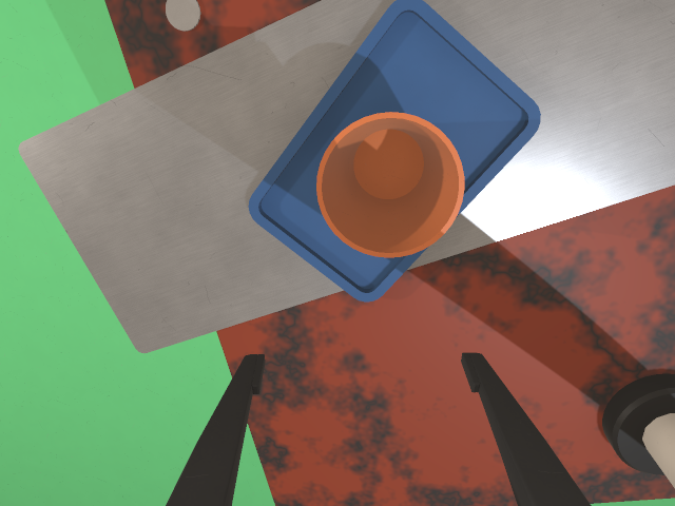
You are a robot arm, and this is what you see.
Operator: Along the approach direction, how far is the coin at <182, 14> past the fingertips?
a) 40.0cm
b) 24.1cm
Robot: b)
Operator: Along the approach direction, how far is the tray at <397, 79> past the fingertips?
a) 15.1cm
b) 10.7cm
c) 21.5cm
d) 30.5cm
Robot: c)
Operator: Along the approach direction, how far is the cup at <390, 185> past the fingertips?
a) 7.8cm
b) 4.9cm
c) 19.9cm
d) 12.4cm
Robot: c)
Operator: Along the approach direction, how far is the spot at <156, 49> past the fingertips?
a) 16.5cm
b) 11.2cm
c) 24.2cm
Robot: c)
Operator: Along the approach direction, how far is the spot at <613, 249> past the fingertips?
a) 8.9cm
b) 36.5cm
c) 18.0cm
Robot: c)
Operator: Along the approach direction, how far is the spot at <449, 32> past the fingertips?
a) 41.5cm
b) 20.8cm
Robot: b)
